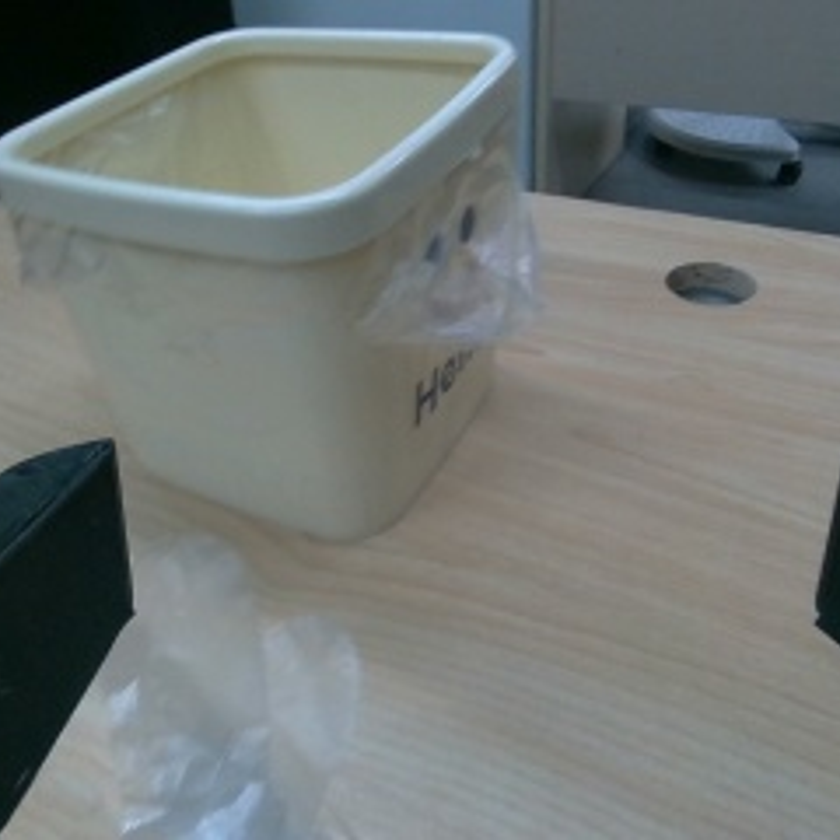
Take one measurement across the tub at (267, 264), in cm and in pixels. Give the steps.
Actual size ≈ 18.3 cm
Edge pixels: (67, 310), (533, 257)
Apparent size = sqrt((533 - 67)^2 + (310 - 257)^2) = 469 px
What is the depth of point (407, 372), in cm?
28.4
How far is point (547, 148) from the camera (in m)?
1.632
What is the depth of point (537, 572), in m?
0.297
